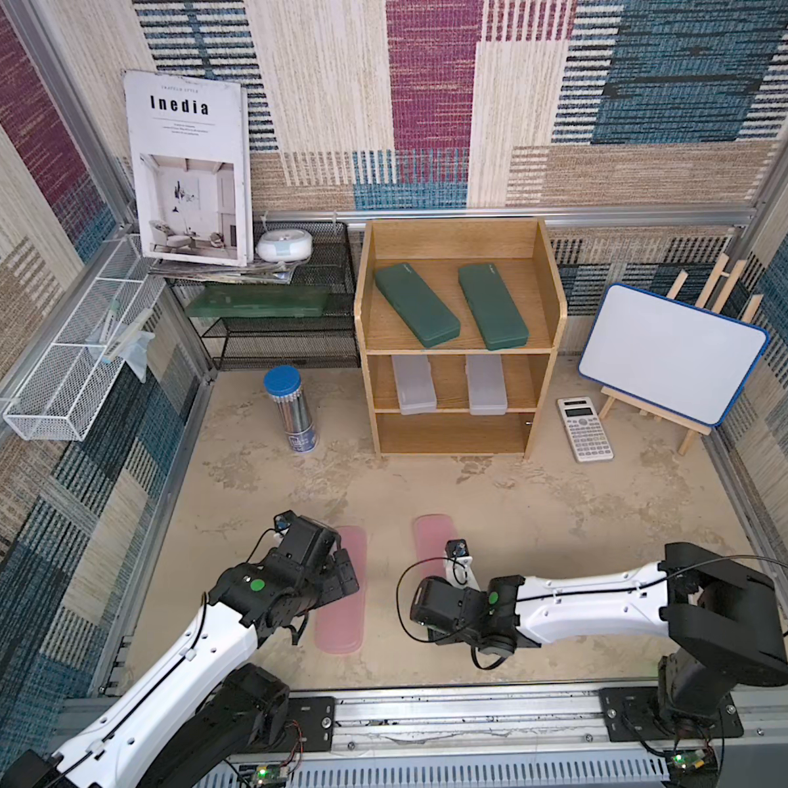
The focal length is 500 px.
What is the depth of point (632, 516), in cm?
97.0
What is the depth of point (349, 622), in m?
0.842
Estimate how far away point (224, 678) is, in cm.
51.6
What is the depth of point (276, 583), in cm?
57.1
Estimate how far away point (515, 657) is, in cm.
81.3
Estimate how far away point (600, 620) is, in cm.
50.7
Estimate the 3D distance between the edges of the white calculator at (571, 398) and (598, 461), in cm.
16.7
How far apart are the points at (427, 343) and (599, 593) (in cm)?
45.1
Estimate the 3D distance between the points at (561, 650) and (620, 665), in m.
0.095
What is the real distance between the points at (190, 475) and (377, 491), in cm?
39.7
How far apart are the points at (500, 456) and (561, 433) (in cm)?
15.7
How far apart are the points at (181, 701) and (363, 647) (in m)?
0.404
